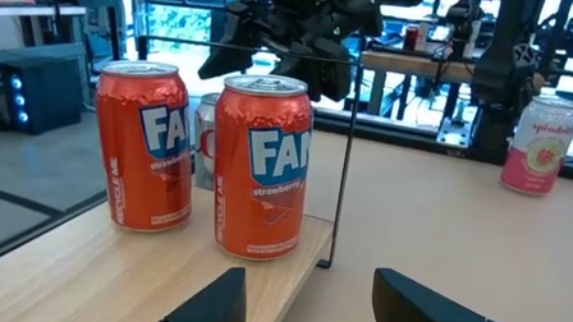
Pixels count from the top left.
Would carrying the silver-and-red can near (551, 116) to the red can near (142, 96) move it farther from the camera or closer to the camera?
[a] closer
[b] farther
a
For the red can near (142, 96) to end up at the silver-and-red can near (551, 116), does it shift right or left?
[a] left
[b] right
b
